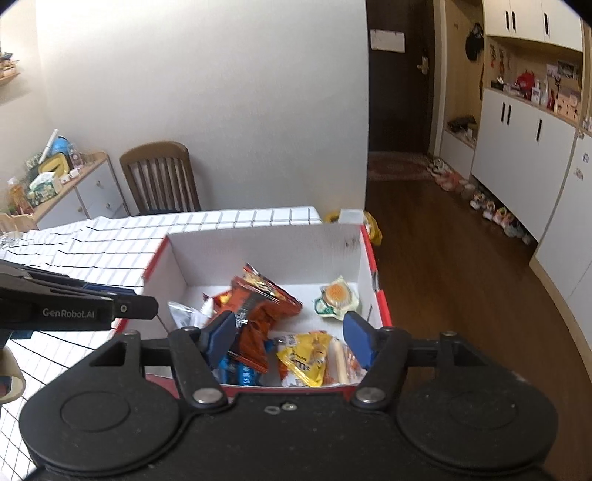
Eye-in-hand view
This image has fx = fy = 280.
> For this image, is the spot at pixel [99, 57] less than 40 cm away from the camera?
no
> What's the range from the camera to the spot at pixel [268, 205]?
About 135.2 cm.
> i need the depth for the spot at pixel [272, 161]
120.2 cm or so.
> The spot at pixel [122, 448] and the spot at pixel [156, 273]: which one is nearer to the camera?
The spot at pixel [122, 448] is closest.
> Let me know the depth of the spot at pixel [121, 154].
Roughly 113.6 cm.
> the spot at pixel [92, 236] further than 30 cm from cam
yes
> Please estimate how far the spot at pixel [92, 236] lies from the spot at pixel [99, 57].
Approximately 96.5 cm.
